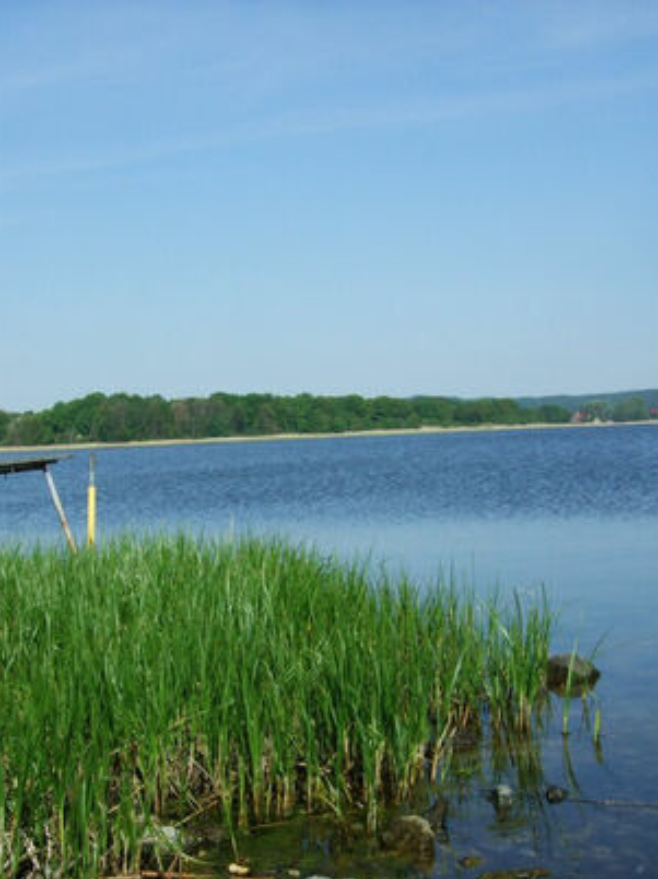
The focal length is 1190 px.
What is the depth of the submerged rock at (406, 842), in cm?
592.2
